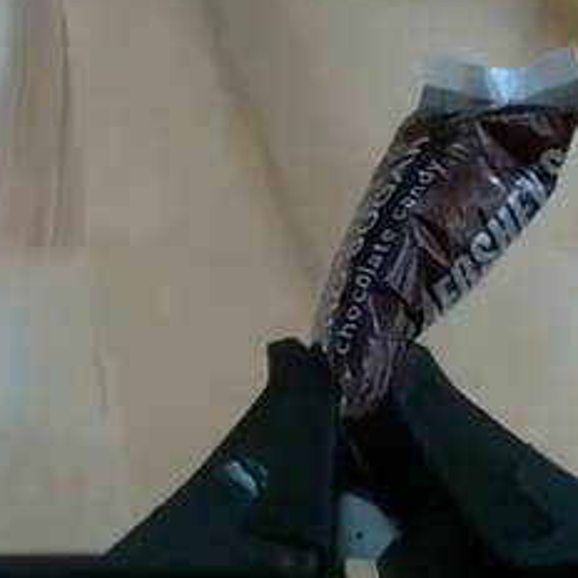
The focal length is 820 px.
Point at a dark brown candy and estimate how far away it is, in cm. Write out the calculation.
Pixel: (469, 170)
Edges: (370, 187), (503, 255)
Span in the image = sqrt((503 - 370)^2 + (255 - 187)^2) = 149 px
Actual span: about 1.8 cm
Depth = focal length * actual span / span in the image = 820 * 1.8 / 149 = 9.9 cm
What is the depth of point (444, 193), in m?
0.097
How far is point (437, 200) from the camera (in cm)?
9.7
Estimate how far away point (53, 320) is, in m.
0.192
